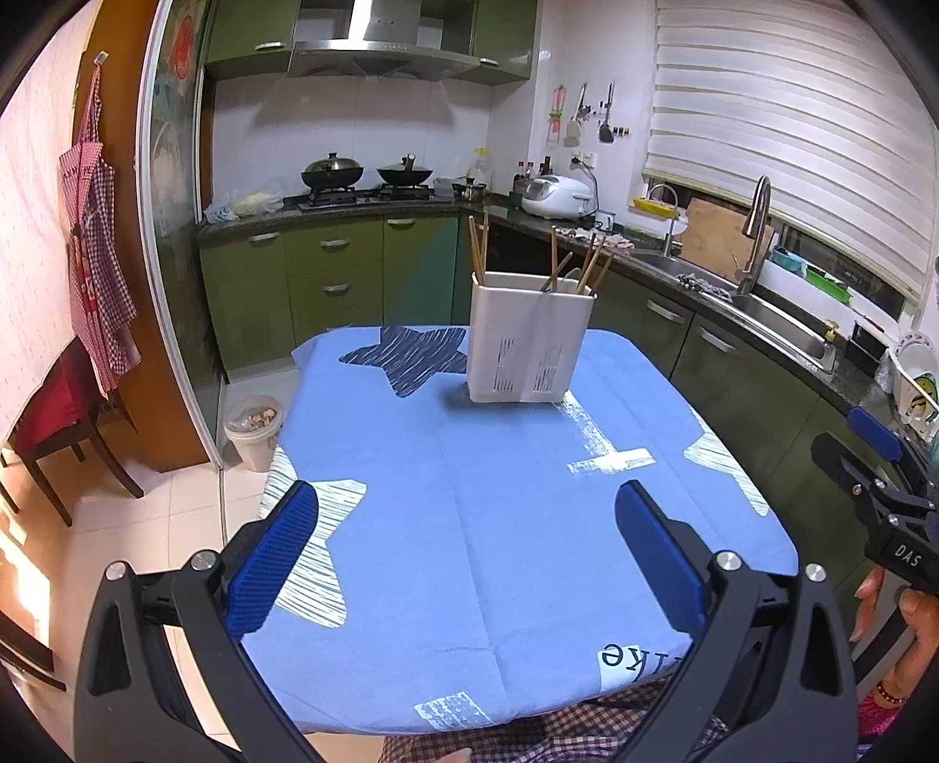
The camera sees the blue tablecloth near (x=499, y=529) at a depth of 32 centimetres.
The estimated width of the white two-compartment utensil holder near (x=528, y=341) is 14 centimetres.
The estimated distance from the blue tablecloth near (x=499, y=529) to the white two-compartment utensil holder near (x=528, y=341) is 22 centimetres.
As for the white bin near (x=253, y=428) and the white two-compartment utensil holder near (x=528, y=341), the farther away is the white bin.
